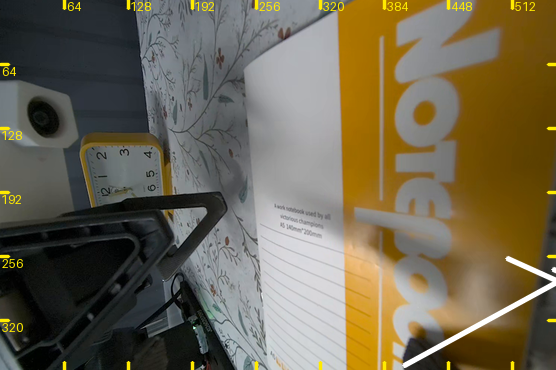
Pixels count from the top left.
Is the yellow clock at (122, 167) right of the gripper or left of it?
Left
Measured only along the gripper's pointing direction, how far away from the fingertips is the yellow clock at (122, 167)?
Approximately 10.8 in
